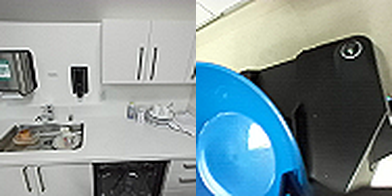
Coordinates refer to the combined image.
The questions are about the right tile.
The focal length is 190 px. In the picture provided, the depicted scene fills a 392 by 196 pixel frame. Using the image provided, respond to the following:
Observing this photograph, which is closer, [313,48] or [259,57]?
[313,48]

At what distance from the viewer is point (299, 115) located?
55.5 cm

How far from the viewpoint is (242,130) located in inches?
7.30

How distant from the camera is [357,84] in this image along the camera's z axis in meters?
0.527

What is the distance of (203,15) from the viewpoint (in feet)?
3.515

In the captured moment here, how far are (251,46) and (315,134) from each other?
0.781 meters

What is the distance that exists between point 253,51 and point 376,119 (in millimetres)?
824

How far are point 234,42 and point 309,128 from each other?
0.891 meters

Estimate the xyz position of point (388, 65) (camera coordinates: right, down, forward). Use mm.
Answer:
(360, -125, 788)

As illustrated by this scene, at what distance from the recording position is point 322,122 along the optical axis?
0.527 meters

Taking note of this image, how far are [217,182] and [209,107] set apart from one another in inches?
3.18

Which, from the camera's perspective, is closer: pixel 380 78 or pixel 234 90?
pixel 234 90

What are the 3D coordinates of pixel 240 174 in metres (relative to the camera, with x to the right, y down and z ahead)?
(-0.053, 0.076, 0.183)

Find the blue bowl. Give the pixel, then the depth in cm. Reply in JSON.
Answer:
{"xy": [203, 138], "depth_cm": 19.4}

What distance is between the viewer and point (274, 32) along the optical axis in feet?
3.472

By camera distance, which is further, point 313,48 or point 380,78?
point 313,48

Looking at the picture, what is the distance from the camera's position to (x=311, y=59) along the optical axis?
610 millimetres

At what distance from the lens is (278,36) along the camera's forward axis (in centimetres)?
103.8
